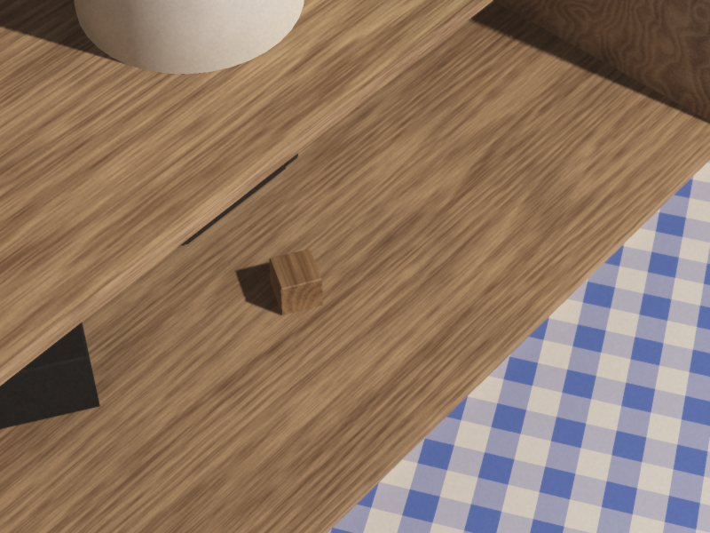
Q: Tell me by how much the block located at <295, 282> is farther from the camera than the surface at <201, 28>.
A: about 213 millimetres
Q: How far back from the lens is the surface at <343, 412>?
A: about 583 millimetres
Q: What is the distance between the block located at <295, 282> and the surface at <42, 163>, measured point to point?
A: about 233 millimetres
